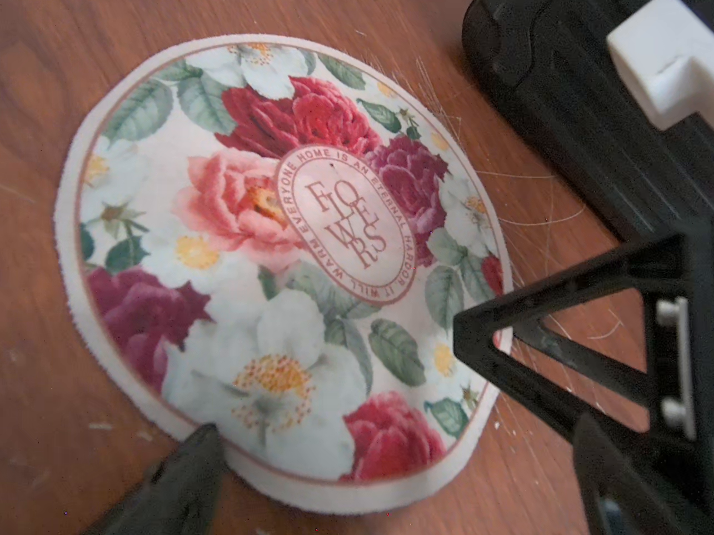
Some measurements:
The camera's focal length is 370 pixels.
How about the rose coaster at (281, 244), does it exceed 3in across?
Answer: Yes
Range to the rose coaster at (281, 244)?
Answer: Approximately 13.2cm
